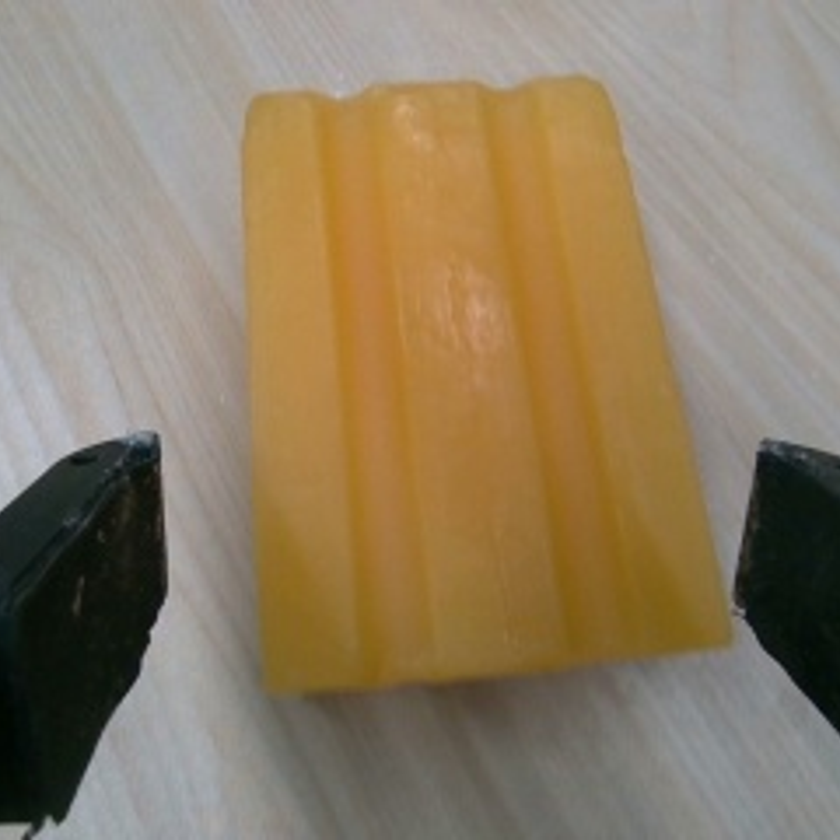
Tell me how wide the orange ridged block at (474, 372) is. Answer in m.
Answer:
0.070 m
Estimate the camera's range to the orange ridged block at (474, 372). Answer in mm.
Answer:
128 mm
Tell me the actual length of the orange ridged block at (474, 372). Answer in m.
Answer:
0.107 m
